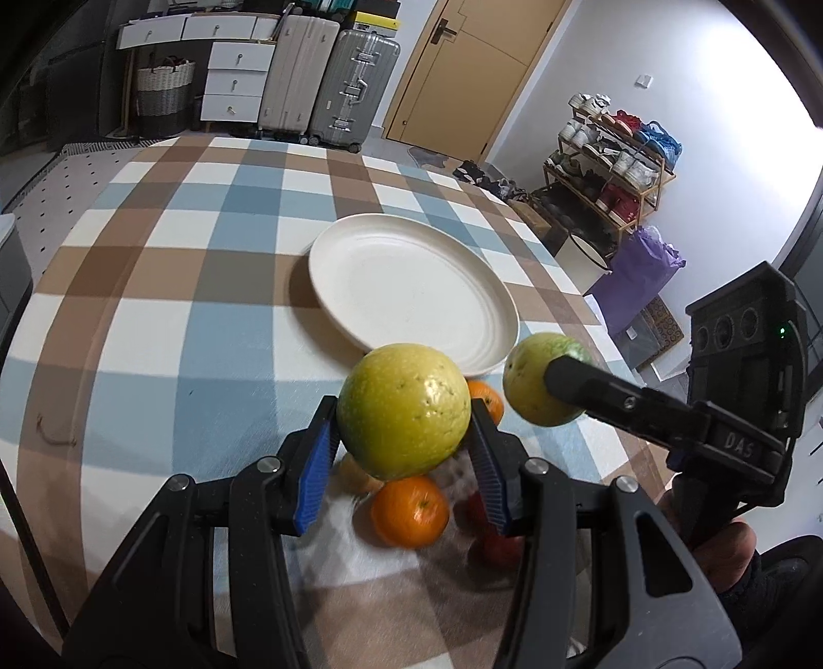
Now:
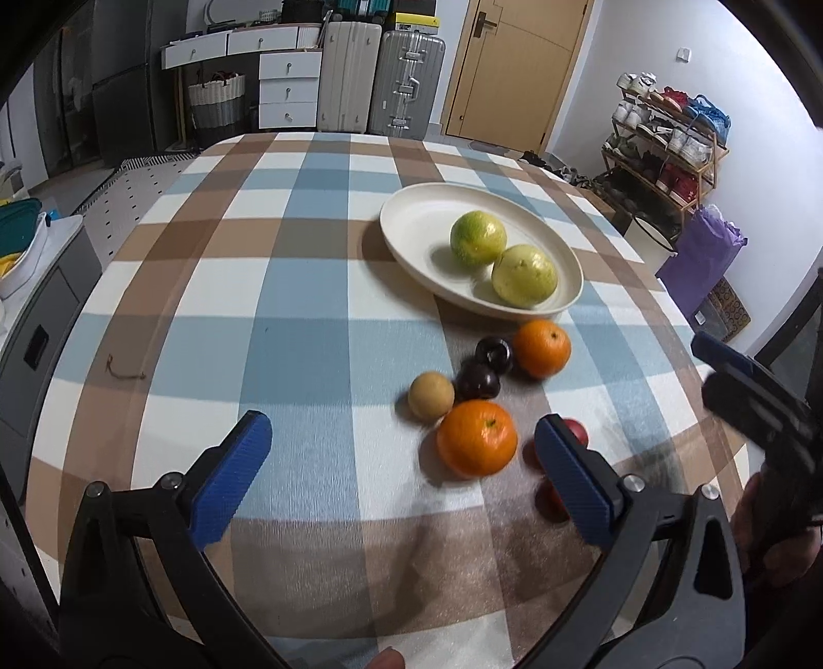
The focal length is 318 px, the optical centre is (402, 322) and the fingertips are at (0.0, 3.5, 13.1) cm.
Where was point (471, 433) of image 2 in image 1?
[404, 512]
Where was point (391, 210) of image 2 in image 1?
[322, 248]
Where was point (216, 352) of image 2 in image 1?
[142, 417]
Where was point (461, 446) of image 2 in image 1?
[395, 523]
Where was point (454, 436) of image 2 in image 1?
[387, 513]
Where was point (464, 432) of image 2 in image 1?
[397, 511]
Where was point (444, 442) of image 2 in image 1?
[377, 516]
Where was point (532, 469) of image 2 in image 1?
[468, 526]
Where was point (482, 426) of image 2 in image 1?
[415, 506]
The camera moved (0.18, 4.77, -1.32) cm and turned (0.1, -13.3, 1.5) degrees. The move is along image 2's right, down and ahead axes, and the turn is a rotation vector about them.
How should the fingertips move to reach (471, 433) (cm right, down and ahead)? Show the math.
In image 1: (404, 512)
Lens distortion: too large to triangulate
Estimated depth: about 16.7 cm
Right of the camera: about 3.8 cm
Down from the camera: about 6.2 cm
Offset = (right, down, depth) - fingertips = (3.8, 6.2, 16.7) - (0.0, 3.5, 13.1) = (3.8, 2.7, 3.6) cm
Between the fingers? no
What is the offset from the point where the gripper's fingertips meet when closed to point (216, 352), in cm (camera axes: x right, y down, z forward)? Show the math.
In image 1: (142, 417)
Lens distortion: too large to triangulate
Estimated depth: about 20.5 cm
Right of the camera: about -13.8 cm
Down from the camera: about 2.2 cm
Offset = (right, down, depth) - fingertips = (-13.8, 2.2, 20.5) - (0.0, 3.5, 13.1) = (-13.8, -1.3, 7.4) cm
Between the fingers? no
